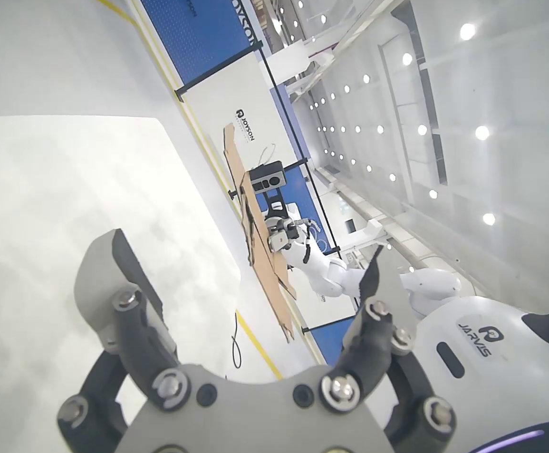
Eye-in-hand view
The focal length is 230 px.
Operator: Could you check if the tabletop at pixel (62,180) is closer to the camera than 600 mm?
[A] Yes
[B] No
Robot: A
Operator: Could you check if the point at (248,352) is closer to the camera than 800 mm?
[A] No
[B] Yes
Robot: A
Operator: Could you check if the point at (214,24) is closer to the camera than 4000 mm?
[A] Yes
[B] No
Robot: A
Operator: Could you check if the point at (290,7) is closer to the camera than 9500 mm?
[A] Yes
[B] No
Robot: A
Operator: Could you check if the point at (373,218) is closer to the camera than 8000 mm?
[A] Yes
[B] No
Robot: A
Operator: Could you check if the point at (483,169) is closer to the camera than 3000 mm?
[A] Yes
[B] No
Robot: B
